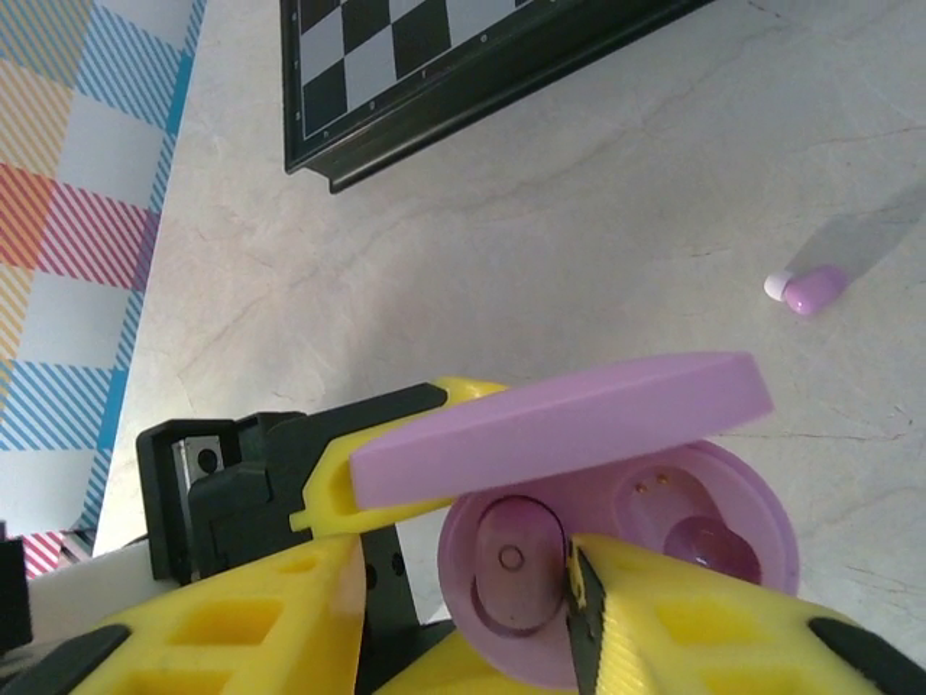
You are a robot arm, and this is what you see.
Q: After a quarter turn to the right, which edge would the open purple case at (x=637, y=494) be closer to, the bottom or top?
A: Bottom
Q: Suppose the wrist-camera picture is spun 180 degrees. Of the seated bud or the lid, which ends up closer to the image's bottom?
A: The lid
Q: In a nearest-first ordering of the lid and the seated bud by distance from the camera, would placing the seated bud second be correct or wrong?
A: Correct
Q: If the two were slid sideways, each keeping its distance from the camera, until they overlapped in the picture, which of the seated bud or the lid would be on top?
A: The lid
Q: If the camera pans left, does the open purple case at (x=637, y=494) leave the frame earlier or later than whatever is at the centre right now?
A: Earlier
